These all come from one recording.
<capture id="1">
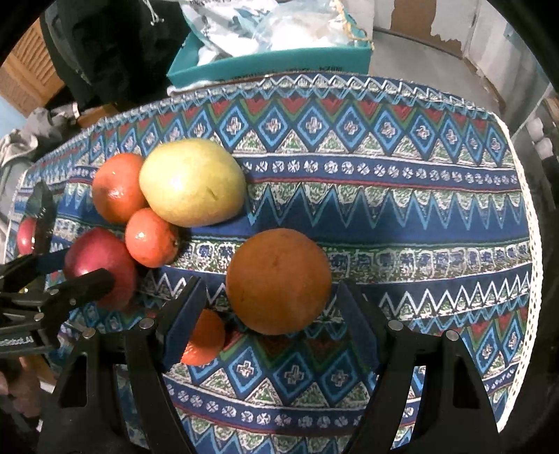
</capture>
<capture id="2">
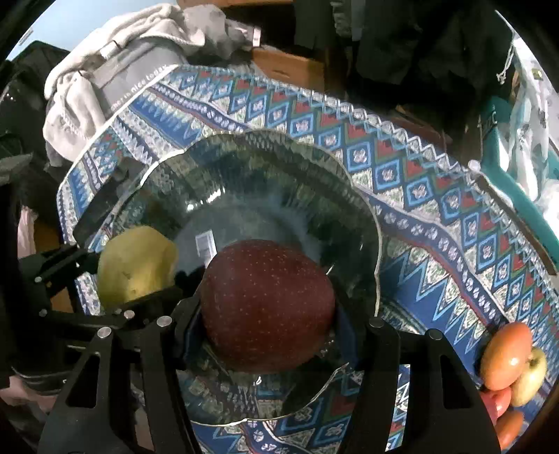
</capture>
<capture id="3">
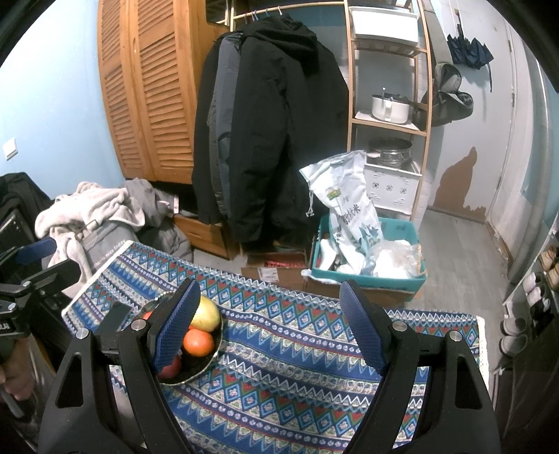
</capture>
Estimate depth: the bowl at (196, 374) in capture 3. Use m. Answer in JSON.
{"result_m": 0.328}
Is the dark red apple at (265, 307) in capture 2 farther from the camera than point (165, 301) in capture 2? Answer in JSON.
{"result": false}
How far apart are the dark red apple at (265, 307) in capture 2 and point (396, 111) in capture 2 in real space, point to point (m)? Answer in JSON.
{"result_m": 0.711}
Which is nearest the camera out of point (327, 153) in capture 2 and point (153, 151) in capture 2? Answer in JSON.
{"result": "point (327, 153) in capture 2"}
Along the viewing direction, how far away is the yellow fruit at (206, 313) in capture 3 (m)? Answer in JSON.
{"result_m": 0.379}
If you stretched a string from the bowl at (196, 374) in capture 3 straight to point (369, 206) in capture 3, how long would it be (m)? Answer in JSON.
{"result_m": 0.676}
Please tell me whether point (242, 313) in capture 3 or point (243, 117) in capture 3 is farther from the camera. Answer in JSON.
{"result": "point (243, 117) in capture 3"}
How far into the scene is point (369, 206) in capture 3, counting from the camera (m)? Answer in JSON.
{"result_m": 0.661}
